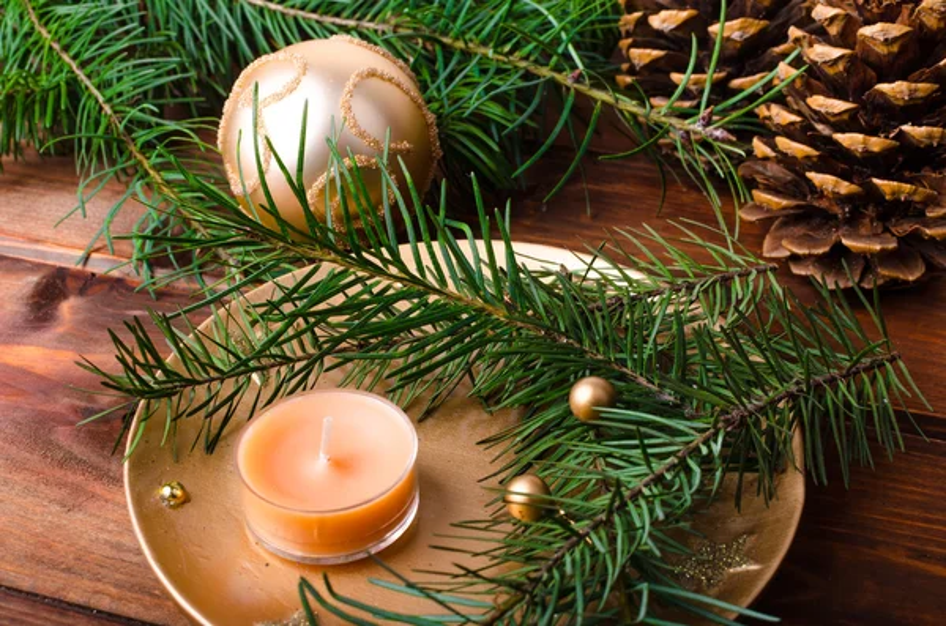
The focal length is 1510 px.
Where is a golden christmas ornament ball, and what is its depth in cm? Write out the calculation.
Location: (333, 112)
Opposite edges: (218, 145), (426, 106)
Apparent size = √((426 − 218)² + (145 − 106)²) = 212 px
Physical size ≈ 5.8 cm
Distance from the camera = focal length × physical size ÷ apparent size = 1510 × 5.8 ÷ 212 = 41.3 cm
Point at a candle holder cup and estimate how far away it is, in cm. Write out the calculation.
Location: (338, 521)
Opposite edges: (246, 527), (417, 478)
Apparent size = √((417 − 246)² + (527 − 478)²) = 178 px
Physical size ≈ 3.7 cm
Distance from the camera = focal length × physical size ÷ apparent size = 1510 × 3.7 ÷ 178 = 31.4 cm
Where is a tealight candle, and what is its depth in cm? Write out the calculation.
Location: (328, 475)
Opposite edges: (243, 503), (417, 447)
Apparent size = √((417 − 243)² + (503 − 447)²) = 183 px
Physical size ≈ 3.9 cm
Distance from the camera = focal length × physical size ÷ apparent size = 1510 × 3.9 ÷ 183 = 32.2 cm
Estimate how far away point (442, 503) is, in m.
0.331
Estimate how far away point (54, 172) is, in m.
0.475
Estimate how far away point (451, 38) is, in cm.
44.2
